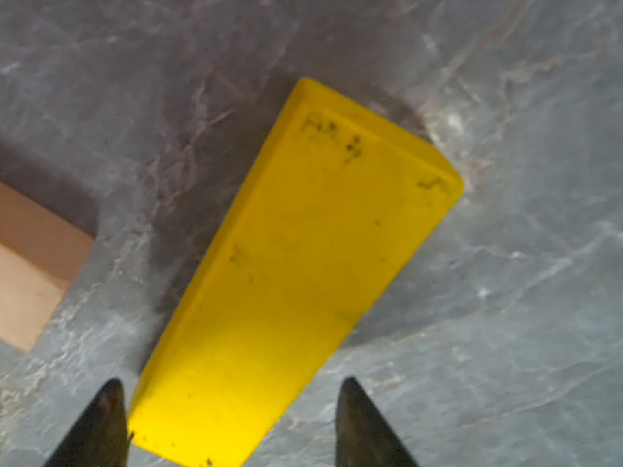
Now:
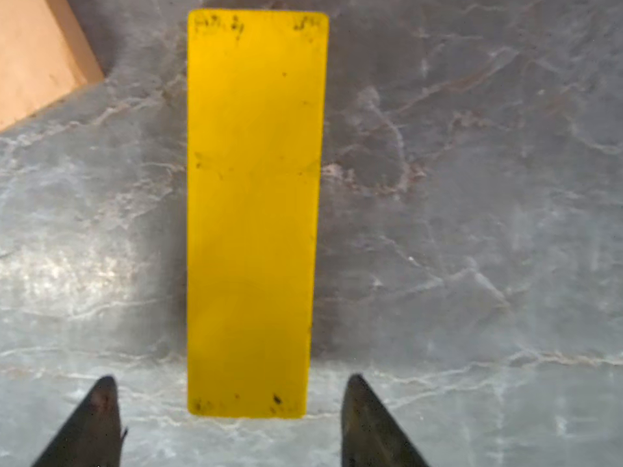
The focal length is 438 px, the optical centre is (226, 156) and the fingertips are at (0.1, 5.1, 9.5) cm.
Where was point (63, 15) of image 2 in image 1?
[14, 231]
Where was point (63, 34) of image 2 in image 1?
[23, 257]
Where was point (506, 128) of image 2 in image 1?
[591, 53]
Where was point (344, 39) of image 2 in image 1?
[309, 69]
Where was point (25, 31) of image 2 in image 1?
out of view
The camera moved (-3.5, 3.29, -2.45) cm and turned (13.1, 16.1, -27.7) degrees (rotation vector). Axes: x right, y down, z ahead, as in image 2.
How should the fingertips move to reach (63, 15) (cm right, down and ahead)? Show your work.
Match in image 1: (14, 231)
Lens distortion: small
Corrected for the turn = (14, 231) rotated by (-13.1, -16.1, 27.7) degrees = (-220, 190)
Shift in x = -220 − 63 = -283 px
Pixels from centre = -220 − 226 = -446 px
Depth = (focal length × move right − pixels from centre × move ahead) / shift = (438 × (-3.5) − (-446) × (-2.45)) / (-283) = (-1533 − 1092.7) / (-283) = -2625.7 / (-283) = 9.3 cm
Right of the camera ≈ -3.4 cm
Down from the camera ≈ -2.8 cm
From the fingertips = (right, down, depth) − fingertips = (-3.4, -2.8, 9.3) − (0.1, 5.1, 9.5) = (-3.5, -7.9, -0.2) cm
Between the fingers? no
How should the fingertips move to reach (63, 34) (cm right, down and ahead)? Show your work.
Match in image 1: (23, 257)
Lens distortion: small
Corrected for the turn = (23, 257) rotated by (-13.1, -16.1, 27.7) degrees = (-232, 225)
Shift in x = -232 − 63 = -295 px
Pixels from centre = -232 − 226 = -458 px
Depth = (focal length × move right − pixels from centre × move ahead) / shift = (438 × (-3.5) − (-458) × (-2.45)) / (-295) = (-1533 − 1122.1) / (-295) = -2655.1 / (-295) = 9.0 cm
Right of the camera ≈ -3.3 cm
Down from the camera ≈ -2.3 cm
From the fingertips = (right, down, depth) − fingertips = (-3.3, -2.3, 9.0) − (0.1, 5.1, 9.5) = (-3.4, -7.4, -0.5) cm
Between the fingers? no
